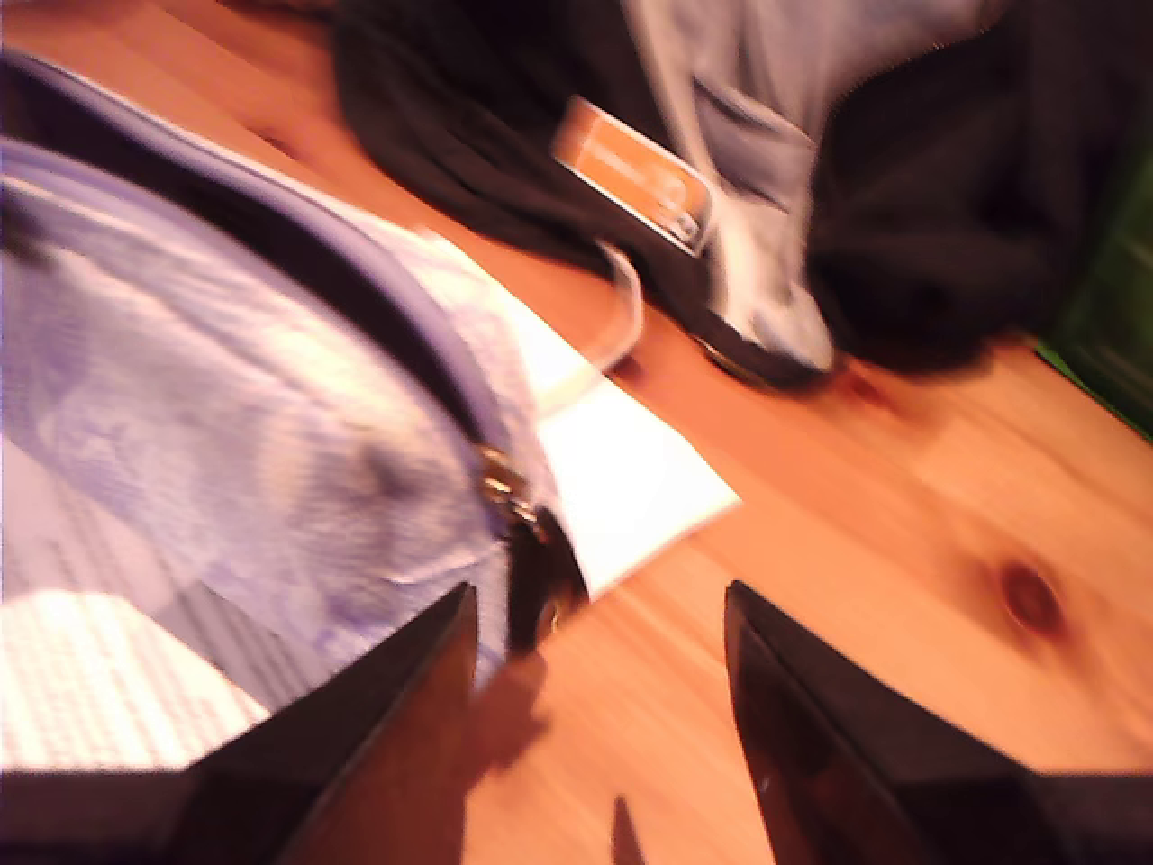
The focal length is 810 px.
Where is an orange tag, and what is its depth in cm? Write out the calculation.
Pixel: (626, 166)
Endpoints: (616, 203), (657, 146)
Span in the image = √((657 - 616)² + (203 - 146)²) = 70 px
True span ≈ 3.6 cm
Depth = focal length · true span / span in the image = 810 · 3.6 / 70 = 41.7 cm
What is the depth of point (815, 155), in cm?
39.3
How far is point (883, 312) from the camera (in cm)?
35.0
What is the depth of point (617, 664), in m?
0.263
